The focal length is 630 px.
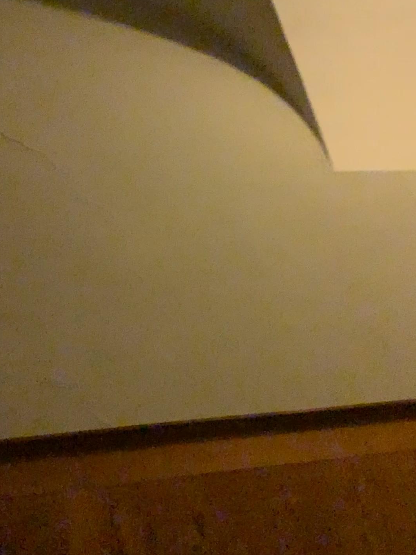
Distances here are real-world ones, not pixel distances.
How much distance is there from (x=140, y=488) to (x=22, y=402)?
0.49 metres

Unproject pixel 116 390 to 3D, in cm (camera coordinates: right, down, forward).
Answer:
(-32, 40, 226)

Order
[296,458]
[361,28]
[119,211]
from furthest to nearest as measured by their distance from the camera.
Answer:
[361,28]
[119,211]
[296,458]

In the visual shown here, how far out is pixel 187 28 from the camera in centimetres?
323

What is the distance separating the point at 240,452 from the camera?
87.4 inches

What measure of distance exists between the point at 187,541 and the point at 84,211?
50.9 inches

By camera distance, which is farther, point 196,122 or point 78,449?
point 196,122

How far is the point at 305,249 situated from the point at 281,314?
340mm

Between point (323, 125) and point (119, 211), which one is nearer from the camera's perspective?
point (119, 211)

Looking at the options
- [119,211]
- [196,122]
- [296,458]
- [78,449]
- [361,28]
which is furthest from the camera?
[361,28]

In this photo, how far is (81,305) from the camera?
2374 mm

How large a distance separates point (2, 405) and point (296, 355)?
3.60 feet

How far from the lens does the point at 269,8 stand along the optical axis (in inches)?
118

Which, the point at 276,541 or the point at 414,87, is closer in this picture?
the point at 276,541

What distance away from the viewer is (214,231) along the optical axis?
2.66 metres

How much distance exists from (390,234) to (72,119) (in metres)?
1.52

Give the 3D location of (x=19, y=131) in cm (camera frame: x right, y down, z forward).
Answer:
(-82, -63, 268)

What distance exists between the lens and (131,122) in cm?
284

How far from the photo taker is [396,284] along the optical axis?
274cm

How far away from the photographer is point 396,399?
2.47 m

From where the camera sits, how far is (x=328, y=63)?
122 inches

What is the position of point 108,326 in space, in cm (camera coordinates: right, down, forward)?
(-37, 18, 236)

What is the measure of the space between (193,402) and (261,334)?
1.26 ft
